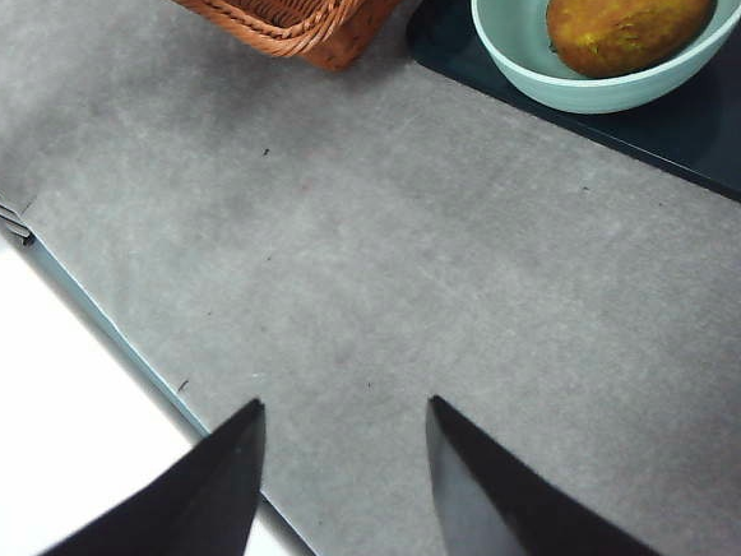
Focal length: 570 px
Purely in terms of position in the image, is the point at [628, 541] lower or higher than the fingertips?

Lower.

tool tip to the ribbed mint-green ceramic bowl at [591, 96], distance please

20.6 cm.

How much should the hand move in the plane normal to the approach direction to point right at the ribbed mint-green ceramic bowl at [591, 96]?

Right by 11.0 cm; up by 5.5 cm.

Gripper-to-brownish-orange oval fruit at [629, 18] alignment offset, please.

Right by 12.9 cm; up by 8.8 cm.

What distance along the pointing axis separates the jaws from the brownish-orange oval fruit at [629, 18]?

18.2 cm.

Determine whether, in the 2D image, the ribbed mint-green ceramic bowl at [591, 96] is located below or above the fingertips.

Above.

